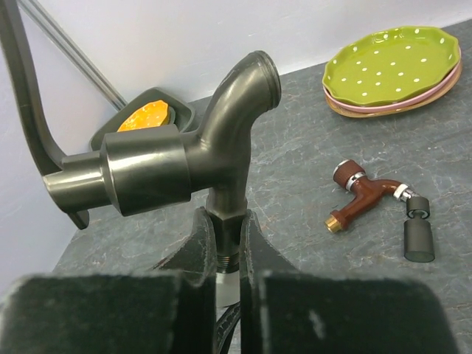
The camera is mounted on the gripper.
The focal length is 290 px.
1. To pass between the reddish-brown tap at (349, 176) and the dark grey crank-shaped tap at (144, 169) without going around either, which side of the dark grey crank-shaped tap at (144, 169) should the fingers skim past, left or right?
Right
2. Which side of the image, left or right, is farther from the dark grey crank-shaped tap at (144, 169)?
Right
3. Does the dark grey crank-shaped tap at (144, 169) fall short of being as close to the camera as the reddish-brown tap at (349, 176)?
No
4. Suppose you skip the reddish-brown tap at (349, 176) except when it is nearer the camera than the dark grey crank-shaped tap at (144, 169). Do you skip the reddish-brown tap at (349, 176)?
Yes
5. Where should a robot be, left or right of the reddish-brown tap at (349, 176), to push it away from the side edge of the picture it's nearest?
Right
